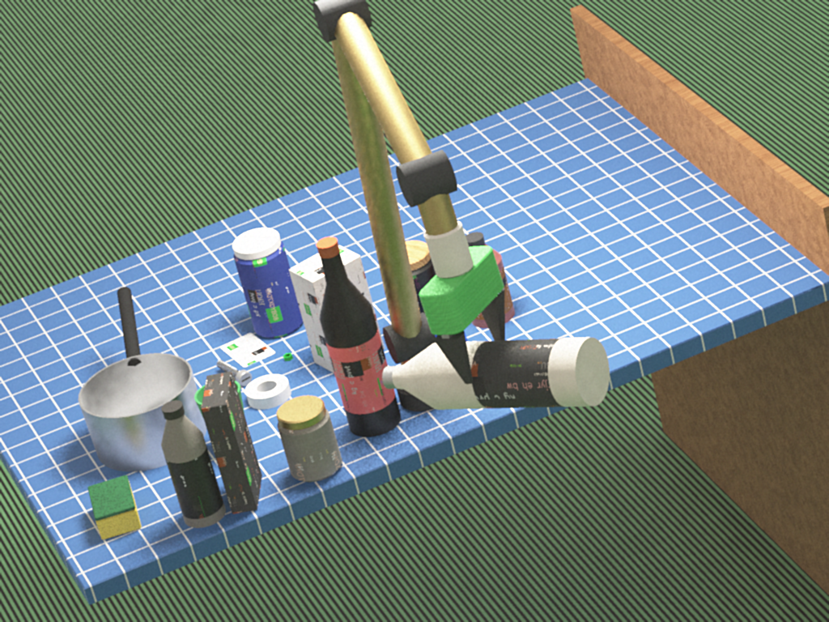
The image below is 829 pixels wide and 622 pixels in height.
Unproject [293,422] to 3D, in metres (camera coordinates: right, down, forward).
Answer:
(-0.168, 0.154, 4.711)

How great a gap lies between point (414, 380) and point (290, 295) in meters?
0.710

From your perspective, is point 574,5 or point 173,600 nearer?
point 173,600

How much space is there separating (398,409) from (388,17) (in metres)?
3.034

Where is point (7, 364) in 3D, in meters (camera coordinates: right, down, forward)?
(-0.628, 0.083, 5.251)

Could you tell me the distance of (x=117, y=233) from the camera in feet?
23.432

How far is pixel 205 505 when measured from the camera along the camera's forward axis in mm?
4708

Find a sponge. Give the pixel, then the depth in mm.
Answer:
[114,507], 4746 mm

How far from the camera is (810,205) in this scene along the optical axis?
489.1cm

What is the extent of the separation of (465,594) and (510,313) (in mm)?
841

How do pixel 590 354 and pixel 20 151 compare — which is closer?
pixel 590 354

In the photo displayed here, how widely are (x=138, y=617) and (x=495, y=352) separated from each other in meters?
1.683

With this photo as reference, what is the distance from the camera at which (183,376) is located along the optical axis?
4.969 metres

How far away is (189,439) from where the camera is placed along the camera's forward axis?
15.299 ft

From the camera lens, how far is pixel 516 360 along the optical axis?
4347mm

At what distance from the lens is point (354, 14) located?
445.1 cm

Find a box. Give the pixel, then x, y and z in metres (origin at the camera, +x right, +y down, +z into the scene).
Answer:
(231, 442), at (-0.251, 0.181, 4.675)

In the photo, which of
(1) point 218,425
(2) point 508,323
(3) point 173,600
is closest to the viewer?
(1) point 218,425

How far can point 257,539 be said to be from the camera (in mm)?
6005
